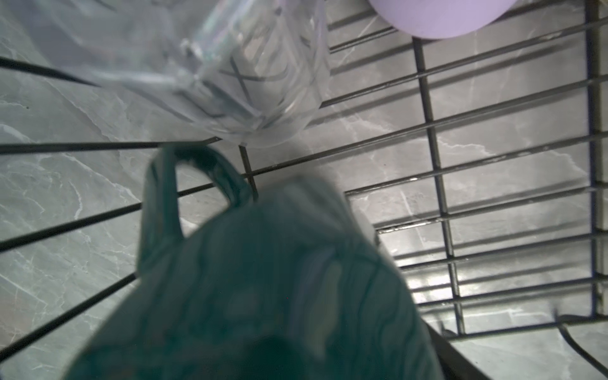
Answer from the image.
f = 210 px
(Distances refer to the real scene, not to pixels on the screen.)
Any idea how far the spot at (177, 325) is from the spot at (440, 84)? 169 mm.
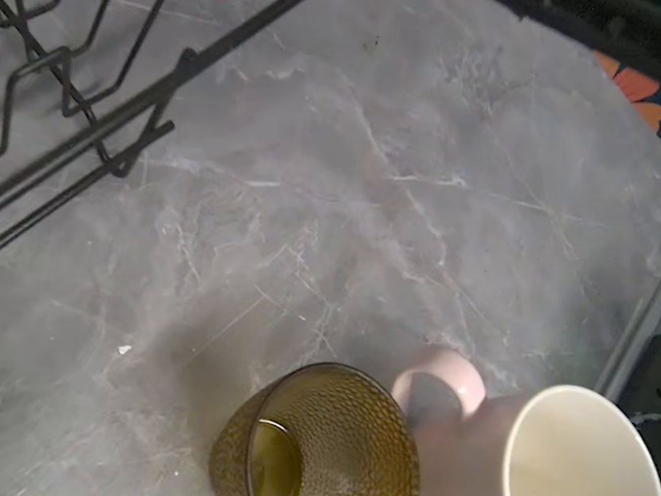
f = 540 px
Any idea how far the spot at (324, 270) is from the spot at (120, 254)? 116 mm.
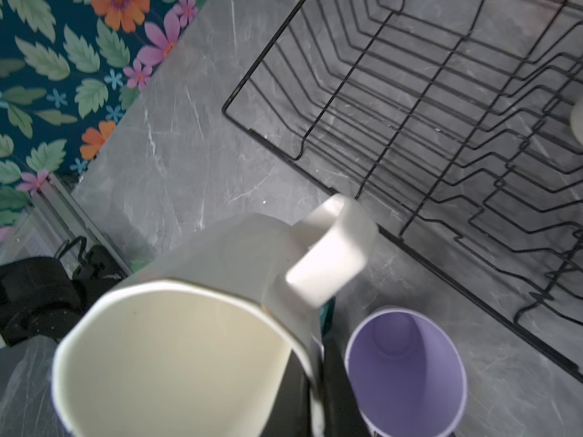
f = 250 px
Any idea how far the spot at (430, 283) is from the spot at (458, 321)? 49 mm.
